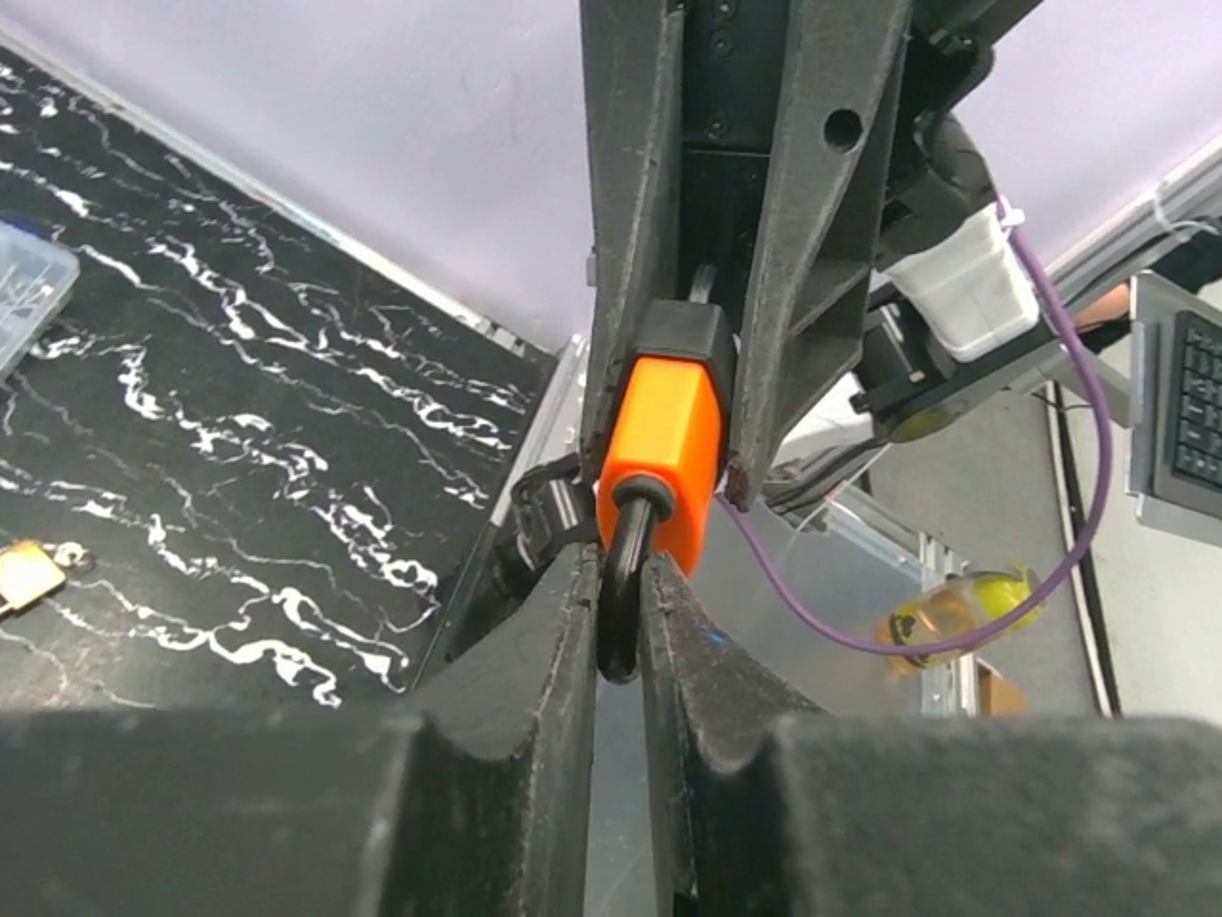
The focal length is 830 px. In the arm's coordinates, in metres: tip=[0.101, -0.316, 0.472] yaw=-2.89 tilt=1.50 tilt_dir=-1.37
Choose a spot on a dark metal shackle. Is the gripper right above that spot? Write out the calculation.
Dark metal shackle: pixel (613, 574)
Spot straight below the gripper: (194, 884)
Error right in the picture ~ -0.005 m, after correcting for the viewing angle (in raw pixels, the point is right of the landing spot)
Error up in the picture ~ -0.007 m, after correcting for the viewing angle (in raw pixels, the point is above the landing spot)
Picture right, in the arm's axes = (cos(yaw), sin(yaw)) = (cos(-2.89), sin(-2.89)) = (-0.969, -0.249)
Picture up, in the arm's axes = (-sin(yaw), cos(yaw)) = (0.249, -0.969)
Move = error right * picture right + error up * picture up = -0.005 * (-0.969, -0.249) + (-0.007) * (0.249, -0.969) = (0.003, 0.008) m
Goal = tip + move = (0.101, -0.316) + (0.003, 0.008) = (0.104, -0.308) m
Length of the move = sqrt(0.003**2 + 0.008**2) = 0.009 m
Lined up (within 0.02 m)? 0.009 < 0.02, so yes
